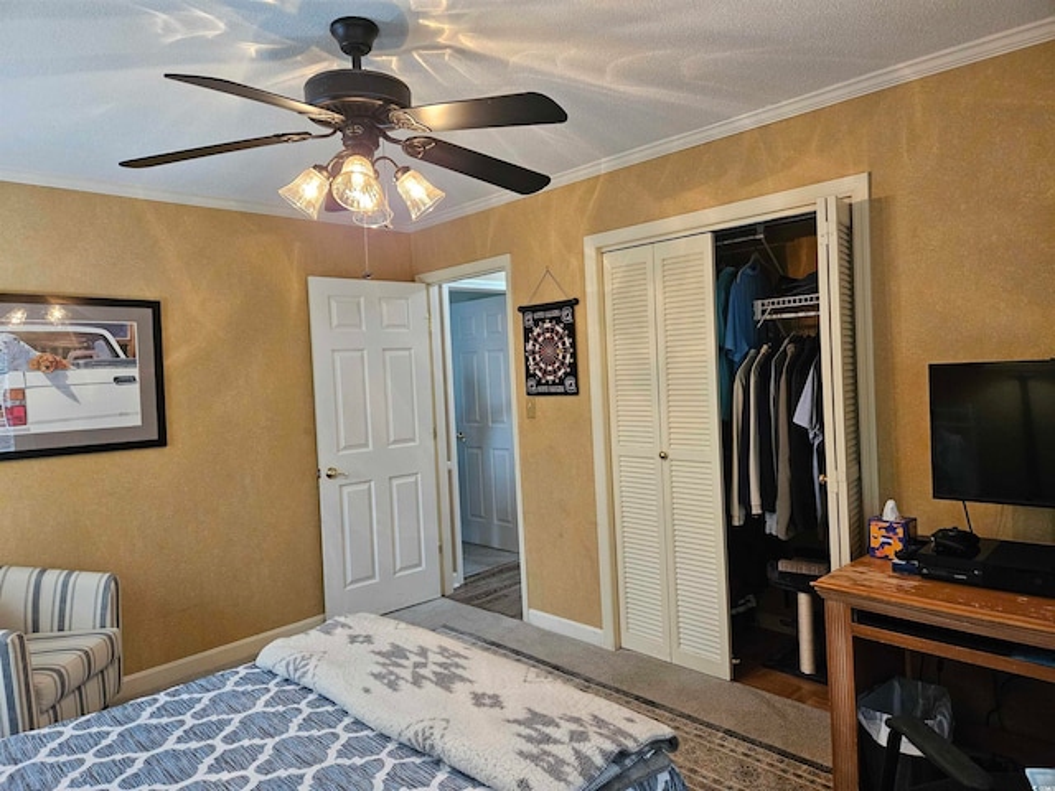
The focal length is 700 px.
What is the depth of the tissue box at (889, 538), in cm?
241.0
